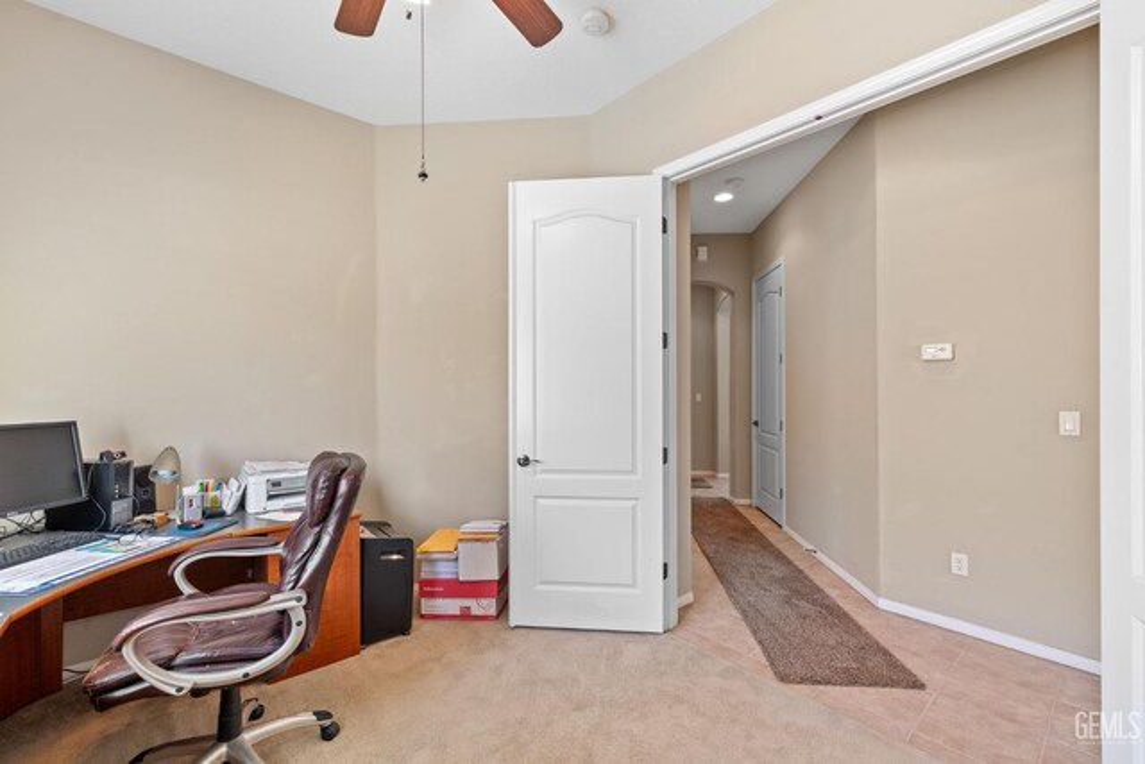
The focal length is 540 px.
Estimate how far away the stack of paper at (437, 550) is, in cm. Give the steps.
Endpoints: (439, 529), (439, 578)
True size ≈ 27.1 cm
Apparent size = 578 - 529 = 49 px
Distance = focal length * true size / apparent size = 540 * 27.1 / 49 = 298.7 cm
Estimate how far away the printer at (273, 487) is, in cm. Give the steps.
Endpoints: (239, 477), (307, 477)
True size ≈ 32.1 cm
Apparent size = 307 - 239 = 68 px
Distance = focal length * true size / apparent size = 540 * 32.1 / 68 = 254.9 cm
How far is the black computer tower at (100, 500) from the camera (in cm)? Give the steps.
Endpoints: (45, 511), (134, 511)
True size ≈ 36.0 cm
Apparent size = 134 - 45 = 89 px
Distance = focal length * true size / apparent size = 540 * 36.0 / 89 = 218.4 cm
